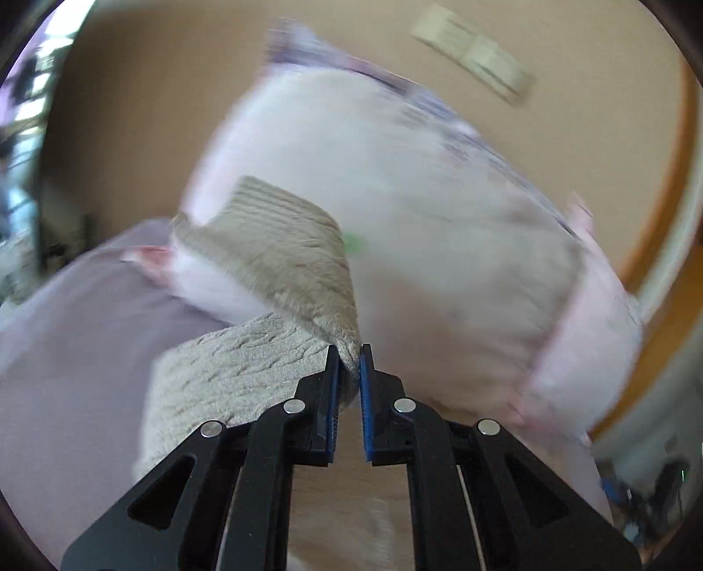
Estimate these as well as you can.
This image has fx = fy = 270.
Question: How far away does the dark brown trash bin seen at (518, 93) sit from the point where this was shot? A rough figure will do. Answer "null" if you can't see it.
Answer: null

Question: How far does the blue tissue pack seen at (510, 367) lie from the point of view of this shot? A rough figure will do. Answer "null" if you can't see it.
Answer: null

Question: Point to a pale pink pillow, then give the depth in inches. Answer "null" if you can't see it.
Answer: (418, 198), 10 in

